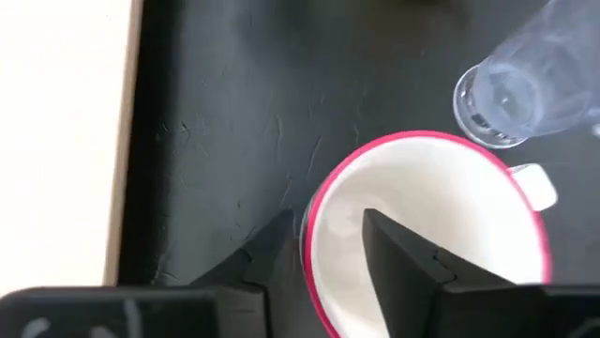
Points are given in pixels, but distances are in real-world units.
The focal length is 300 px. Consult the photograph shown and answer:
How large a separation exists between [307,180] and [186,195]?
3.04 inches

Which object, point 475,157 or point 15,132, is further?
point 15,132

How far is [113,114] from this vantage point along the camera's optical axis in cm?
15.6

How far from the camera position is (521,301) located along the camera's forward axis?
39mm

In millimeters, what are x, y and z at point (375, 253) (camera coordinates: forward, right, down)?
(91, 22, 24)

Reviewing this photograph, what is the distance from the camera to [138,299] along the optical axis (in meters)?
0.035

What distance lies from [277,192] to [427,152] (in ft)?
0.349

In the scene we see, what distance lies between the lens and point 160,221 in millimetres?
187

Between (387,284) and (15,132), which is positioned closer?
(387,284)

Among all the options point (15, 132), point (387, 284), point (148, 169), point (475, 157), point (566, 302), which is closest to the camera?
point (566, 302)

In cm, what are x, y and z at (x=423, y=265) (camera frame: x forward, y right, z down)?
(6.5, 2.6, 2.0)

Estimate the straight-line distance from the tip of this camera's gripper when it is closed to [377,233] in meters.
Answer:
0.024

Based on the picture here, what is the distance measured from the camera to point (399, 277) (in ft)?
0.246

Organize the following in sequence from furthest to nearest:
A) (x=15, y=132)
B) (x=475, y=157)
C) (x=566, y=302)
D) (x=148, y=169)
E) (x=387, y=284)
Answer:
(x=148, y=169) > (x=15, y=132) > (x=475, y=157) > (x=387, y=284) > (x=566, y=302)

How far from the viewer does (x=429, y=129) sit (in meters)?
0.210

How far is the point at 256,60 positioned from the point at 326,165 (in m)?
0.085

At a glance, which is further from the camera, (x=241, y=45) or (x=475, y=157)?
(x=241, y=45)

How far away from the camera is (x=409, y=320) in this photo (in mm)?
71

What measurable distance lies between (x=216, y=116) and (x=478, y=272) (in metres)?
0.173

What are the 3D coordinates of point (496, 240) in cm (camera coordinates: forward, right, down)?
(10.9, 7.0, 2.5)

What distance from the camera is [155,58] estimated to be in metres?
0.197

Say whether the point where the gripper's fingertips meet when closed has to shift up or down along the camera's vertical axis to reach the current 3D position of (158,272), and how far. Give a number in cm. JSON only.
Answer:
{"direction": "down", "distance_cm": 4.2}

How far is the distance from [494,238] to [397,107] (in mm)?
121

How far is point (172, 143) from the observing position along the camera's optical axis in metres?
0.192

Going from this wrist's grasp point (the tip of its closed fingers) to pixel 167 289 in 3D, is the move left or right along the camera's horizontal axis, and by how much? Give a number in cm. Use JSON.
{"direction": "left", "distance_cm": 2.6}

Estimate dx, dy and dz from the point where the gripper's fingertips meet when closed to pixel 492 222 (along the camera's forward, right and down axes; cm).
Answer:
(0.0, 5.9, -0.1)

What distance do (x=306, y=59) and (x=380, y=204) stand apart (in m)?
0.116
